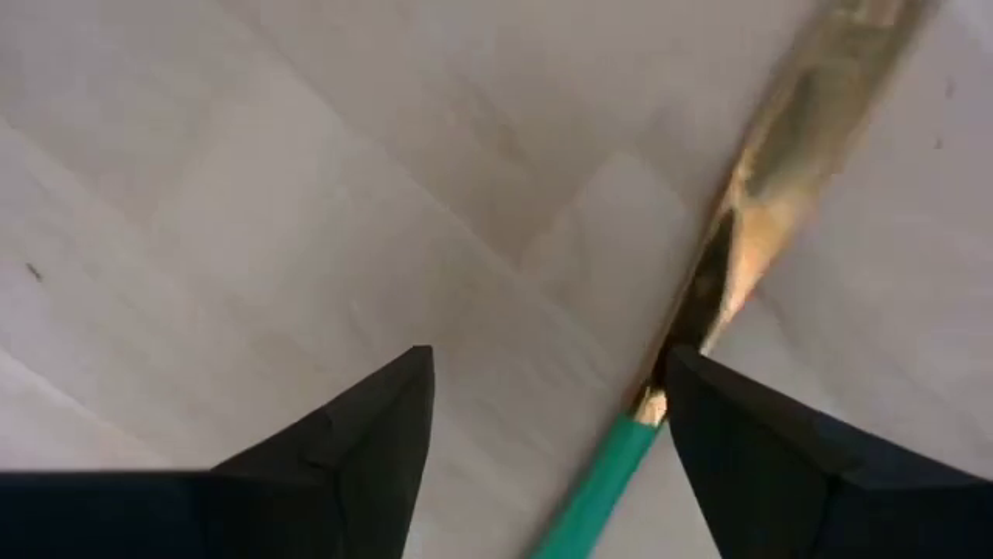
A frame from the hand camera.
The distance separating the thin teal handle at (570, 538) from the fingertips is 49 millimetres.
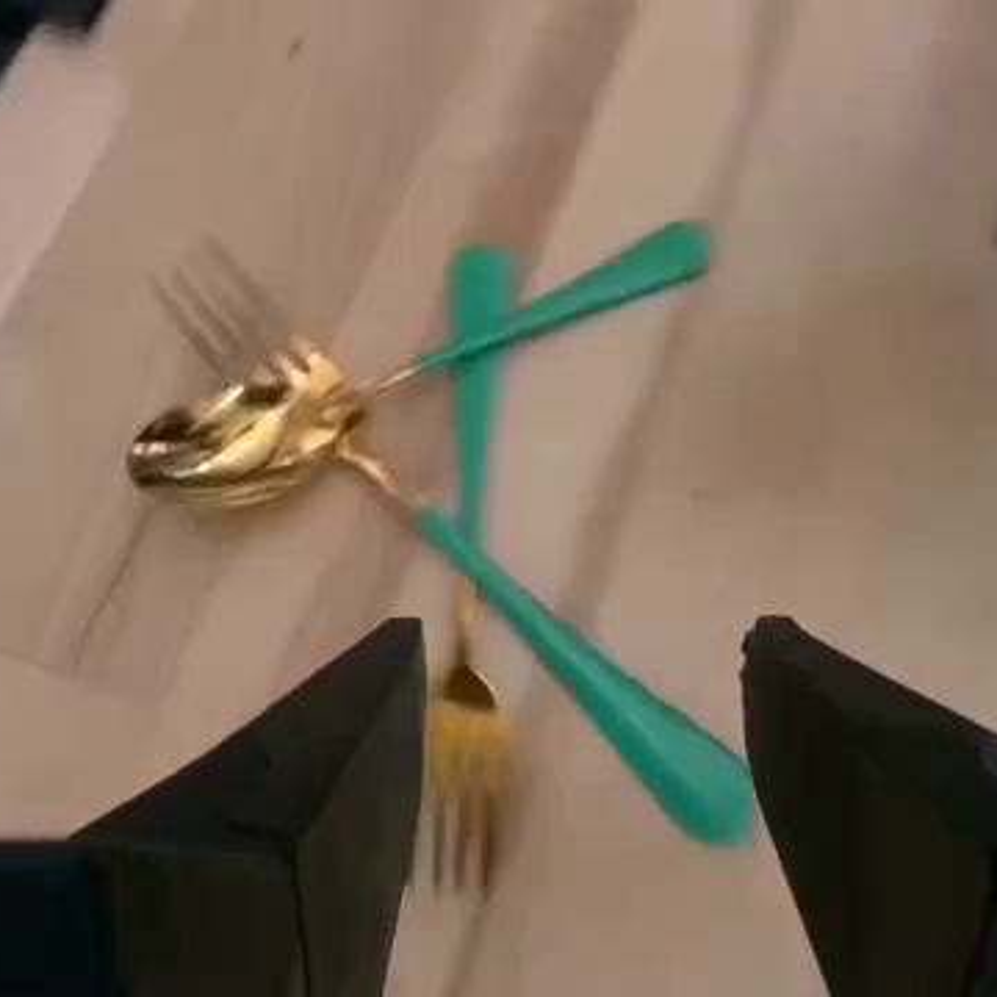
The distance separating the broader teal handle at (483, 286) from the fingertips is 180 millimetres.
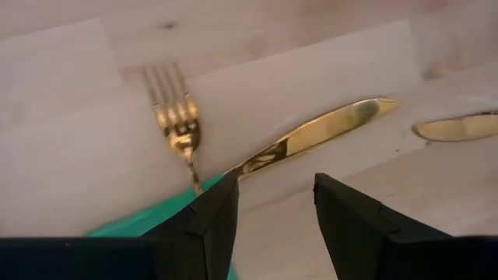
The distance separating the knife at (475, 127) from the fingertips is 187 millimetres.
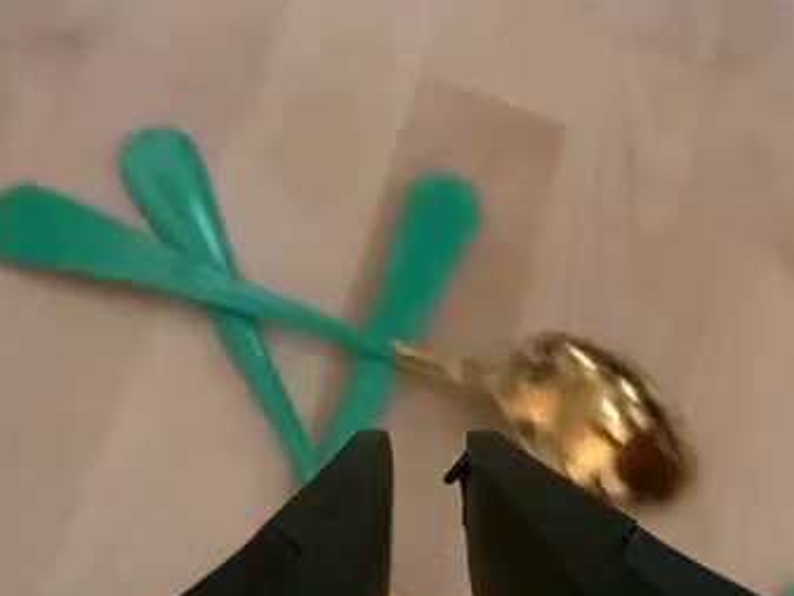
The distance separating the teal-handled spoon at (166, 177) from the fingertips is 134 millimetres.
